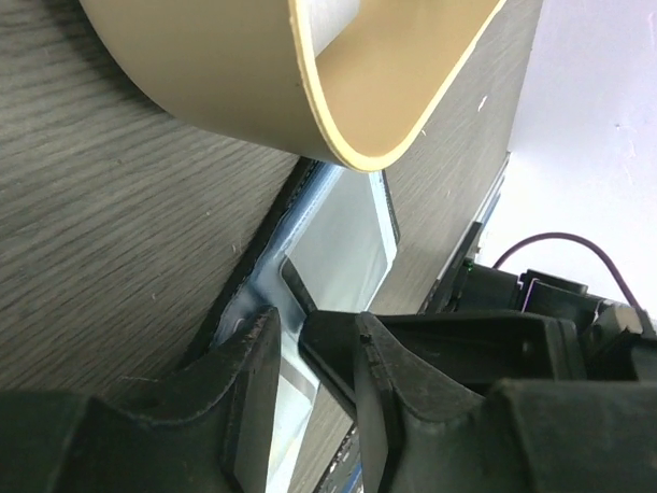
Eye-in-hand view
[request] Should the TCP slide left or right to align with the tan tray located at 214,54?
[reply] Confirmed: left.
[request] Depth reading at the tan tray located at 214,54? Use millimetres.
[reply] The depth is 58 millimetres.
